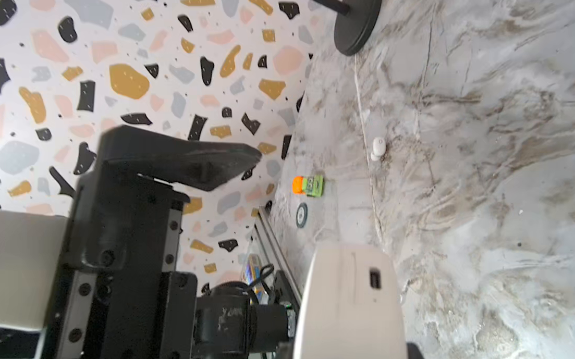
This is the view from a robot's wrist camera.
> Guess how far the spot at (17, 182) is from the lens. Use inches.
27.9 inches.
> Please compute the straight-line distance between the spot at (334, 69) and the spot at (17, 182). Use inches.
23.1 inches.
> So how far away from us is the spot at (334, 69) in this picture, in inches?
22.7 inches.
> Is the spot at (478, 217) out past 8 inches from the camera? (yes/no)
Yes.
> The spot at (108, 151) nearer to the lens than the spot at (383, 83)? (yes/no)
Yes.
